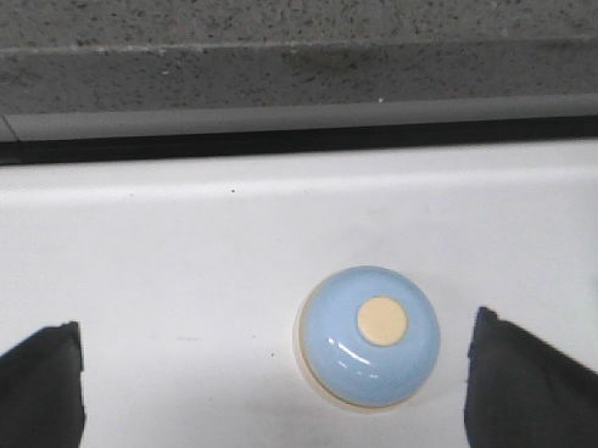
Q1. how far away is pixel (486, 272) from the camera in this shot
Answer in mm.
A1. 297 millimetres

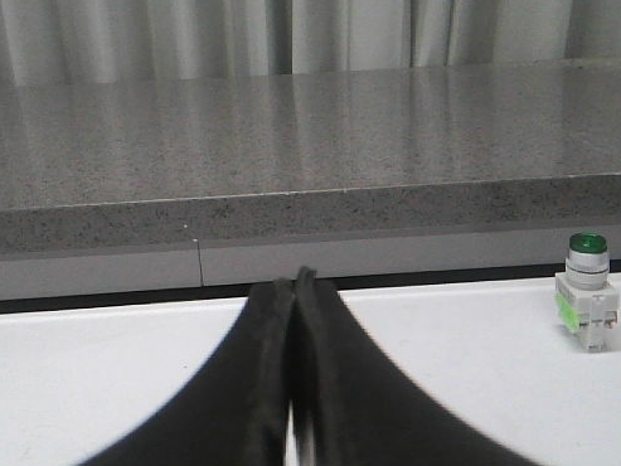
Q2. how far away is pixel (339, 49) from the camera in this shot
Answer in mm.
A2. 1132 millimetres

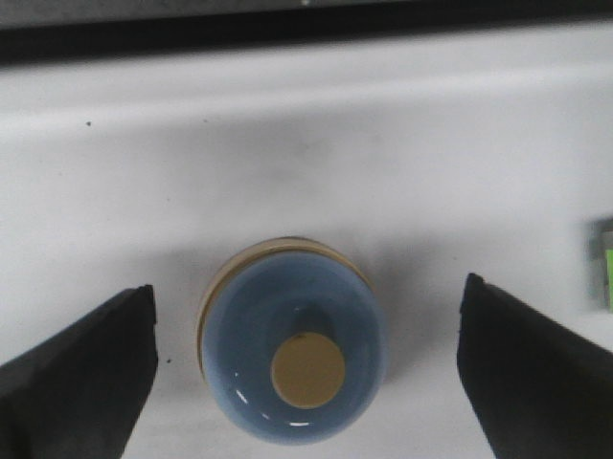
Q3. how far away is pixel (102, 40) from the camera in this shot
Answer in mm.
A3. 159 millimetres

